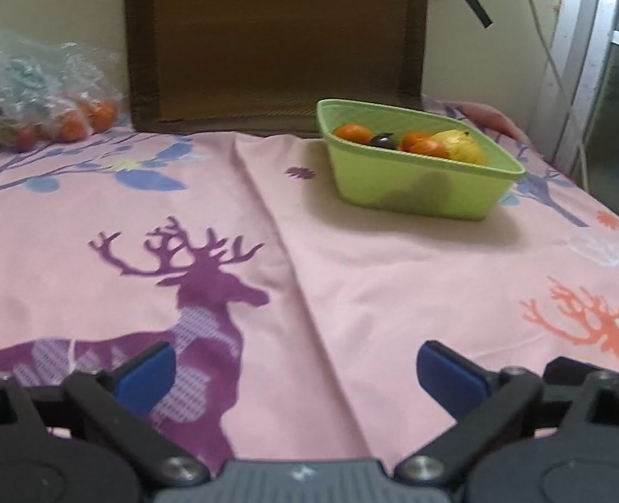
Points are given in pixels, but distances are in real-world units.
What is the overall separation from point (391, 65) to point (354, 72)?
0.174 ft

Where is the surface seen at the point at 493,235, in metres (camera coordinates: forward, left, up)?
(0.305, -0.147, 0.013)

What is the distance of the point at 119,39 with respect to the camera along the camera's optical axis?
0.40m

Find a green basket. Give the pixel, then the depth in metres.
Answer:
[424, 195], 0.298 metres

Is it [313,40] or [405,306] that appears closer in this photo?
[405,306]

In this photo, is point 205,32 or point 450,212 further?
point 205,32

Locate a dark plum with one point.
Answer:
(382, 141)

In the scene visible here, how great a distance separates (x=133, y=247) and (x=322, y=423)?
0.15 meters

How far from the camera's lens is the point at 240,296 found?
0.21 meters

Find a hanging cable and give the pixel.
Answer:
(531,1)

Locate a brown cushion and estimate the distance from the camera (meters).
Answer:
[275,0], 0.414 meters

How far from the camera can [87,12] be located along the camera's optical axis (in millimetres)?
371

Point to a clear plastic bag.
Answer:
[11, 93]

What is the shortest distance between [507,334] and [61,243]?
0.28 m

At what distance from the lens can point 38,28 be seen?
0.36 meters

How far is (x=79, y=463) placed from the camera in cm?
5.5

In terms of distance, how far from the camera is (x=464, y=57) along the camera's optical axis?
531mm

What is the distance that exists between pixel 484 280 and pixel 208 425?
0.633 feet

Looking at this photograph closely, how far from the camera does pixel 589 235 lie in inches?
13.22

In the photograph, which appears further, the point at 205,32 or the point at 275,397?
the point at 205,32

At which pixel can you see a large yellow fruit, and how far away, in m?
[459, 145], 0.314 m

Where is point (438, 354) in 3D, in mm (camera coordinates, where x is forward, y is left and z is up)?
(119, -40, -32)

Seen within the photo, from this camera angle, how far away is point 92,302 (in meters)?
0.19
